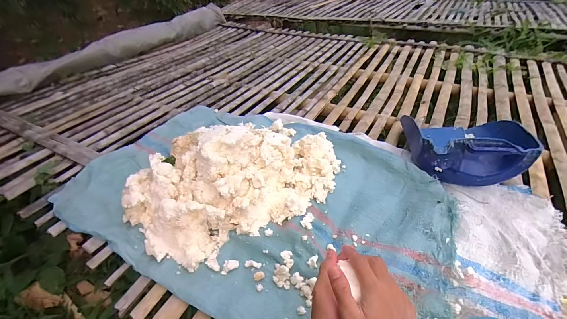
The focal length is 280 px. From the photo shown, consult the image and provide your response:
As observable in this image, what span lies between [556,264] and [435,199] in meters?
0.251

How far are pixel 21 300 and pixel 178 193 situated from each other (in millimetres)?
1280

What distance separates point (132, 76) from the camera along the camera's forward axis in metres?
1.537

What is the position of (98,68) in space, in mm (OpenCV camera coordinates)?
(-1059, -522, 1597)

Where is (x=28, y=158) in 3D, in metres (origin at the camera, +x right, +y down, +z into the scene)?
(-0.908, -0.002, 0.991)

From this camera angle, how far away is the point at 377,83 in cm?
133.5

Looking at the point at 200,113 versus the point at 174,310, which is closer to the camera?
the point at 174,310

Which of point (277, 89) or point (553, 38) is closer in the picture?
point (277, 89)

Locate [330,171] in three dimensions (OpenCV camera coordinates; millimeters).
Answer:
(138, 34, 813)

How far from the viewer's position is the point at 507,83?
3.967 feet

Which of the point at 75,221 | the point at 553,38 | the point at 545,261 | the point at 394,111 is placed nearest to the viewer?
the point at 545,261

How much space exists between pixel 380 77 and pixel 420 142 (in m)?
0.732

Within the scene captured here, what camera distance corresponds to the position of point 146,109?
1.243 m

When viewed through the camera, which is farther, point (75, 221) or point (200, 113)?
point (200, 113)

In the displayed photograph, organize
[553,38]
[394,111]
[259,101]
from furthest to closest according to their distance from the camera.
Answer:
[553,38]
[259,101]
[394,111]

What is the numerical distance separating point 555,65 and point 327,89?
1068mm

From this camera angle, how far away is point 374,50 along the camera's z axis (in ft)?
5.304

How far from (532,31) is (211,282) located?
7.189 feet

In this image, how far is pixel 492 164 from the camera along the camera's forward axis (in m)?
0.700

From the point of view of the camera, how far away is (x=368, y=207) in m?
0.746

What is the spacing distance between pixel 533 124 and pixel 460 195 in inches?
20.68

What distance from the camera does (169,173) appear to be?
0.717 meters

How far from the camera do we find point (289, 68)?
152.3 centimetres
